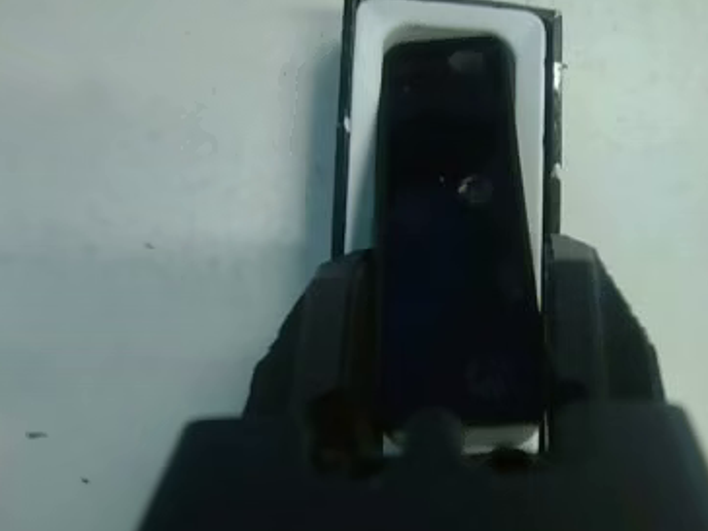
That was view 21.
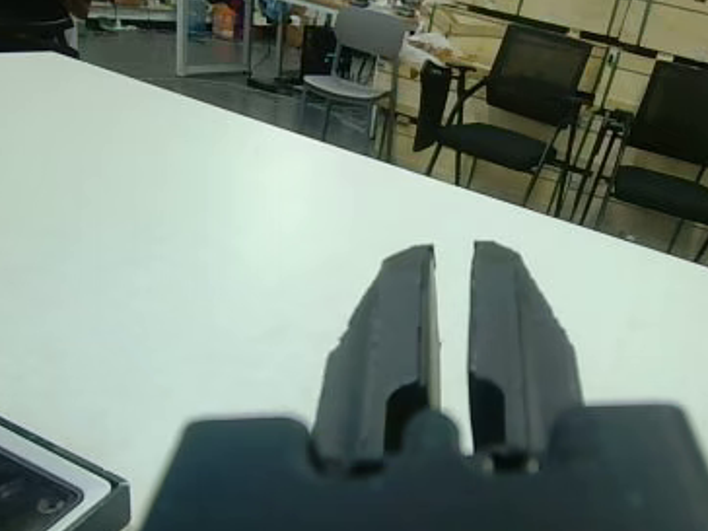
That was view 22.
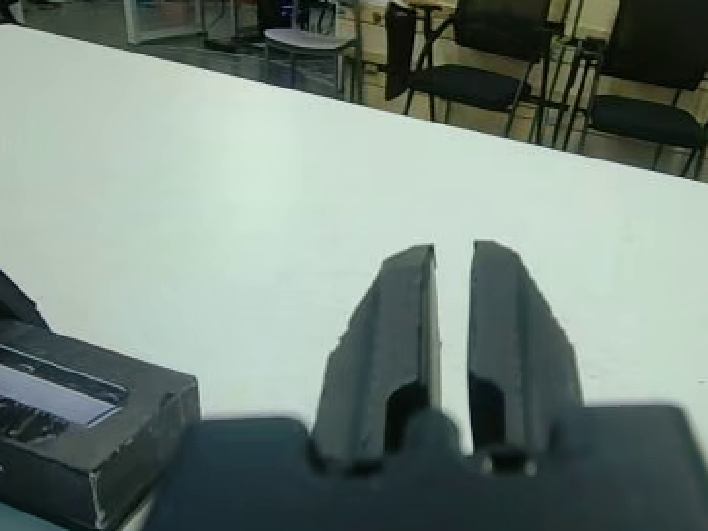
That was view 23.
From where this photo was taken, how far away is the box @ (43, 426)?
21.9 cm, roughly.
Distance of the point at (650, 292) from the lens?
Estimated at 38.2 cm.
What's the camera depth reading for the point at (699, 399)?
Approximately 28.8 cm.
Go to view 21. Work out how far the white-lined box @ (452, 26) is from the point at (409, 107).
The distance is about 2.3 cm.
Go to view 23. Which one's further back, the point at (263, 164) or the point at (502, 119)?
My answer is the point at (502, 119).
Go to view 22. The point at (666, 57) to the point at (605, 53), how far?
~26.2 cm
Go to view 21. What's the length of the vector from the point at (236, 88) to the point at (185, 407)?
Straight line: 7.7 cm.
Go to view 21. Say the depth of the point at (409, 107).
Looks like 11.6 cm.
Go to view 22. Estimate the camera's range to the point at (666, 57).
Its depth is about 233.5 cm.
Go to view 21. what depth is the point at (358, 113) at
It's about 12.3 cm away.
